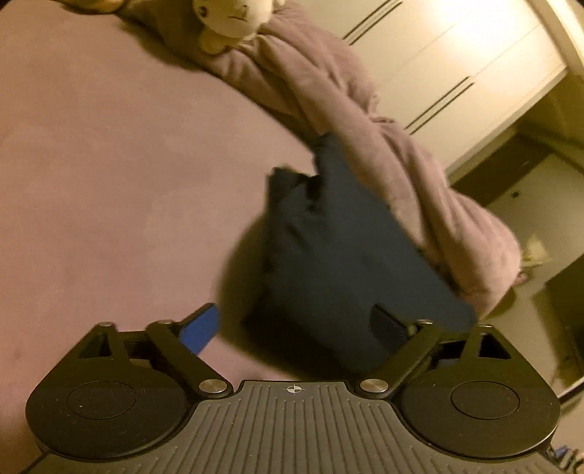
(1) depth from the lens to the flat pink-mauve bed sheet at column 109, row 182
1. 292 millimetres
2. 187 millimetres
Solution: 2.
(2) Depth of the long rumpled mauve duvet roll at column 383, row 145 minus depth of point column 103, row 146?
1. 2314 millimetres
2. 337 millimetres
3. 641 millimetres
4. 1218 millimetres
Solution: 2.
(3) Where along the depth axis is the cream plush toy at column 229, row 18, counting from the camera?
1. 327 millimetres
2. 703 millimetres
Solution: 1.
